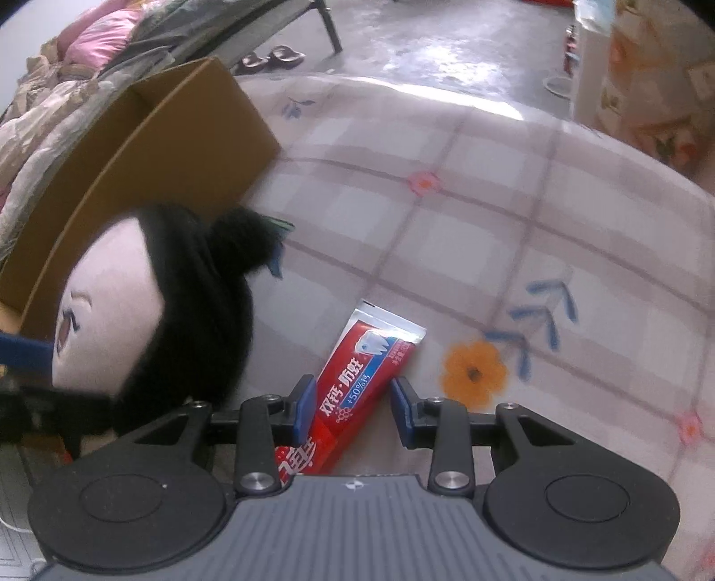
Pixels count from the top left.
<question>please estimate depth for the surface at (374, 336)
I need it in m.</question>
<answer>Approx. 0.150 m</answer>
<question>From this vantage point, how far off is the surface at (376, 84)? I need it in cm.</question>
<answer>Approx. 27.4 cm</answer>
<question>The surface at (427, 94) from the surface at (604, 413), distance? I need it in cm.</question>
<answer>Approx. 27.3 cm</answer>
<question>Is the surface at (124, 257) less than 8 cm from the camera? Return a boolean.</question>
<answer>False</answer>
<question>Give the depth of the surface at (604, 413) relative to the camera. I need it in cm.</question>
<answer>Approx. 13.1 cm</answer>
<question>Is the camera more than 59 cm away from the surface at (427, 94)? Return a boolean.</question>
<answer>False</answer>
